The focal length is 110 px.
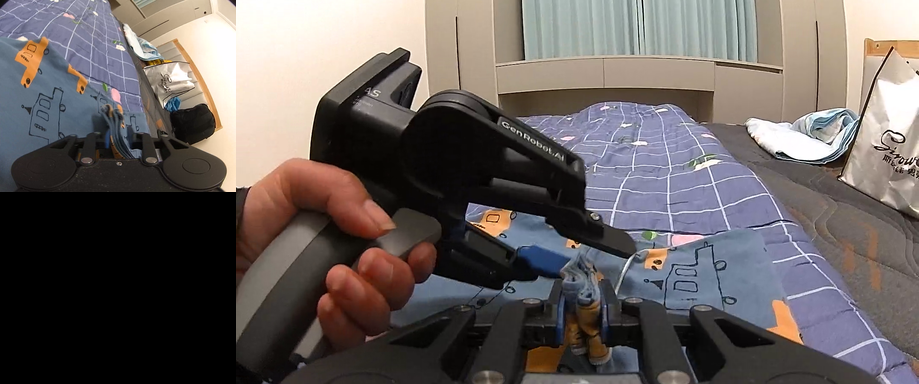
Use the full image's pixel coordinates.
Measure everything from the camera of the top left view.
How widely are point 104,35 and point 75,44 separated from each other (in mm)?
207

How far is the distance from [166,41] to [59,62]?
7.091 ft

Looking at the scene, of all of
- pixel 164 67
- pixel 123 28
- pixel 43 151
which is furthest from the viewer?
pixel 123 28

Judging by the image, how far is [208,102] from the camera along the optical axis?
101.8cm

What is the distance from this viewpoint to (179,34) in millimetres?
1567

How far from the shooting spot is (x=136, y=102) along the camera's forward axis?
1.121 ft

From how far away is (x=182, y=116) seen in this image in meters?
0.840

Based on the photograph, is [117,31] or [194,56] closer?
[117,31]

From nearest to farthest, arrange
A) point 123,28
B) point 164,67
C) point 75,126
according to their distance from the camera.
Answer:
point 75,126 → point 164,67 → point 123,28

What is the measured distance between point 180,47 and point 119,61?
61.65 inches

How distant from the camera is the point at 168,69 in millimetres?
693

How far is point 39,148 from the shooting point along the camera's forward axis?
8.9 cm

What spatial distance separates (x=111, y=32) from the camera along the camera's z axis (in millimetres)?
423

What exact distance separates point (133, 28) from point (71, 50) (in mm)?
1902

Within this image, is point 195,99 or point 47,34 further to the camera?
point 195,99

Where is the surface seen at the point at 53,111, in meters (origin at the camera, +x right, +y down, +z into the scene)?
(-0.086, 0.013, 0.124)

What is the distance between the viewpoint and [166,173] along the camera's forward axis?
0.154ft

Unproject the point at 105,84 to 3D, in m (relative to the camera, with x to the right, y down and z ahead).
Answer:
(-0.033, -0.039, 0.253)

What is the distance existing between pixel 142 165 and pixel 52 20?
30.2 cm

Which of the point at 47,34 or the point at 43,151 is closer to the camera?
the point at 43,151

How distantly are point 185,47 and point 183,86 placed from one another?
126.4 centimetres

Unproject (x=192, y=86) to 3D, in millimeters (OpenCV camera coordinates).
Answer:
(558, -117, 701)

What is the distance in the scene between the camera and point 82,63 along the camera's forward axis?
21.2 cm
